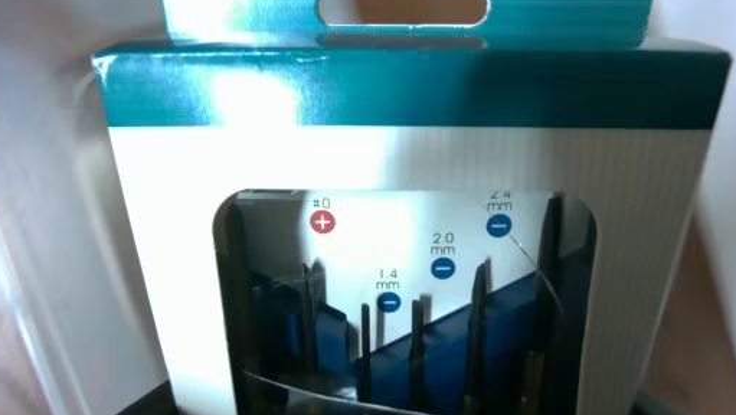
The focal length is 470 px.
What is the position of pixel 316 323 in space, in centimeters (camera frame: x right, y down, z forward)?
(-0.9, 2.0, 8.0)

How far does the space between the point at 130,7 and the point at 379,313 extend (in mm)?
324

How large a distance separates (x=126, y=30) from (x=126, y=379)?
232 millimetres

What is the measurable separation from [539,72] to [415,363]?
0.050 metres

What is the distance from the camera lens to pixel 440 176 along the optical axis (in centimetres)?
5.9

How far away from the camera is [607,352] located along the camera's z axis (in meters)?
0.065

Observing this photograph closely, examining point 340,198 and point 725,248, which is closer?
point 340,198

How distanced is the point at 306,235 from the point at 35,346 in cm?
31.8

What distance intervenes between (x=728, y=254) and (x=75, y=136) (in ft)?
1.644

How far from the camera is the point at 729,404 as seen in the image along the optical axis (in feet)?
1.345

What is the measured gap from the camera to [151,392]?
0.258ft

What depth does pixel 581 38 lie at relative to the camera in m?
0.060

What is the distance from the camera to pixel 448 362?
0.258ft

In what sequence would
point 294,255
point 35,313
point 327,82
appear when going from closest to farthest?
point 327,82 < point 294,255 < point 35,313

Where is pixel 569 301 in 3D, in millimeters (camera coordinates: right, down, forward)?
(30, 14, 68)

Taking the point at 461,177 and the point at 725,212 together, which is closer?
the point at 461,177

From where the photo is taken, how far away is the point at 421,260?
7.8cm

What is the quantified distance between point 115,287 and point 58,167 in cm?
8.5

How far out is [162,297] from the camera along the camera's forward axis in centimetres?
6.9

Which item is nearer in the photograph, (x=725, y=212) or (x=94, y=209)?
(x=94, y=209)

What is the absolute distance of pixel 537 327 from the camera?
7.5 centimetres

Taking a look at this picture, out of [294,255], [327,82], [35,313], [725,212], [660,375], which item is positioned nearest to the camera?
[327,82]

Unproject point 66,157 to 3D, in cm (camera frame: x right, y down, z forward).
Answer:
(-19.4, -3.2, 31.1)
